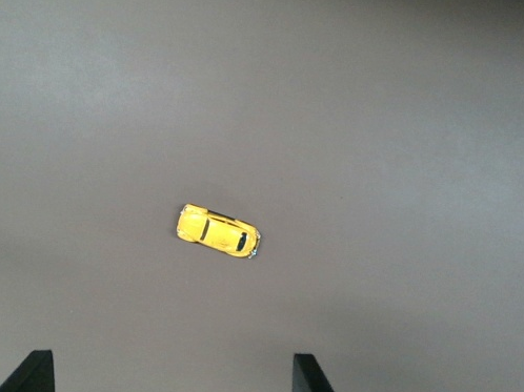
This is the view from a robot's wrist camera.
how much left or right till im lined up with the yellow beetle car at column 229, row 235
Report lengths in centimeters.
right: 4.7

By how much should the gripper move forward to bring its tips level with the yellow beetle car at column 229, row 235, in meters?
0.353

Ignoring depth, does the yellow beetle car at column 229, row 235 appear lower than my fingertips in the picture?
no

